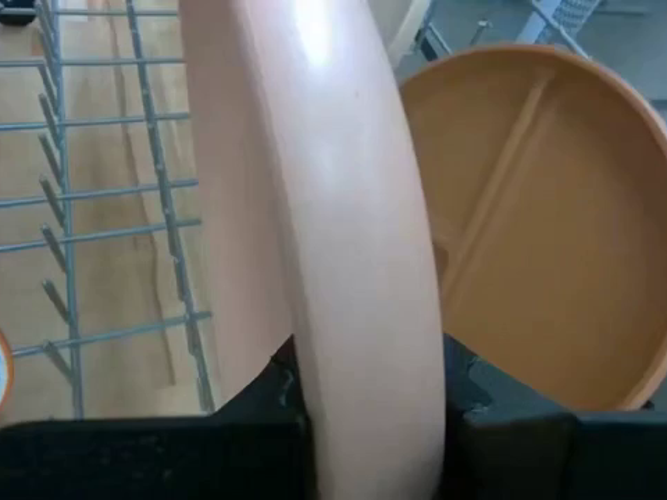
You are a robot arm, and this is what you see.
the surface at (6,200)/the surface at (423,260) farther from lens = the surface at (6,200)
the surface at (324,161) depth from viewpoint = 0.06 m
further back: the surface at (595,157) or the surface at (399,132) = the surface at (595,157)
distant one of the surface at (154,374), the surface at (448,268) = the surface at (154,374)
